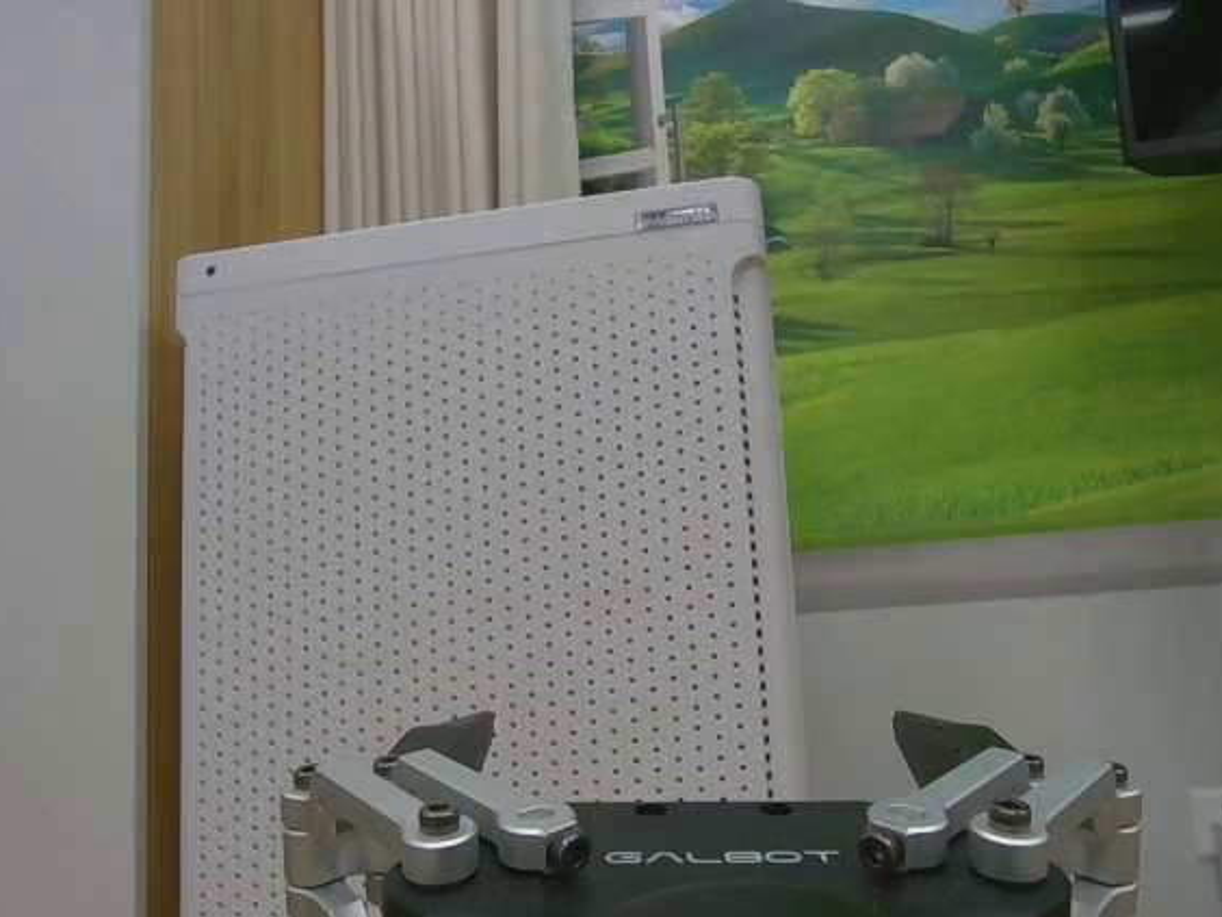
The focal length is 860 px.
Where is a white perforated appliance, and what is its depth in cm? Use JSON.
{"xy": [486, 467], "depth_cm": 72.8}
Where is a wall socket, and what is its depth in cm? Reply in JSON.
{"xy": [1214, 803], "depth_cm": 106.7}
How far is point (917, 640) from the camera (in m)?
1.155
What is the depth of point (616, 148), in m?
1.288
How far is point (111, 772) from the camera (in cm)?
78.5
